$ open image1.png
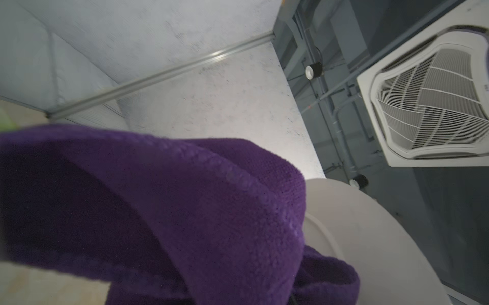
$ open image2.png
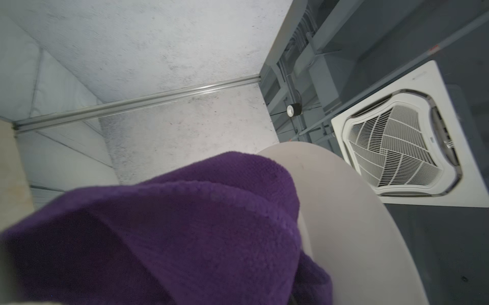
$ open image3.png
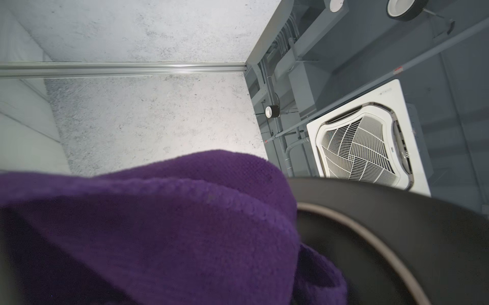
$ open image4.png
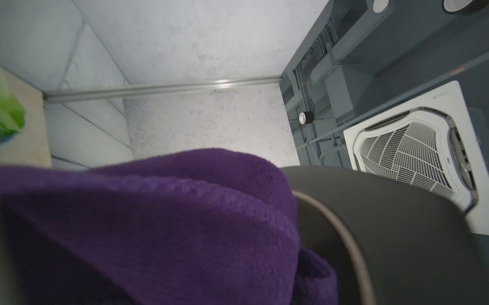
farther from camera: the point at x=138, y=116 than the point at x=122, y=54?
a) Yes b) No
a
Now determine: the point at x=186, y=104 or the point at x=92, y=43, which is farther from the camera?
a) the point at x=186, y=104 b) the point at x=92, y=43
a
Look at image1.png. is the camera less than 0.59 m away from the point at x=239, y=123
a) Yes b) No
b
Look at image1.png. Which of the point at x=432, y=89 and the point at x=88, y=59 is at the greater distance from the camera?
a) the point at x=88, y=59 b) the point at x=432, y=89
b
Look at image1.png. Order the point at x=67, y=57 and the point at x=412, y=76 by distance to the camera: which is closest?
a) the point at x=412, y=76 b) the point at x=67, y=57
b
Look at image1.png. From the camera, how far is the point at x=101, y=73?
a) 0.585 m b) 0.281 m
a
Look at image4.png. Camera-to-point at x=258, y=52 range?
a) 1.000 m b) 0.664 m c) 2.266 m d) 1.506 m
b
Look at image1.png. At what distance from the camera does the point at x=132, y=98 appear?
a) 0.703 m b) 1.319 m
a
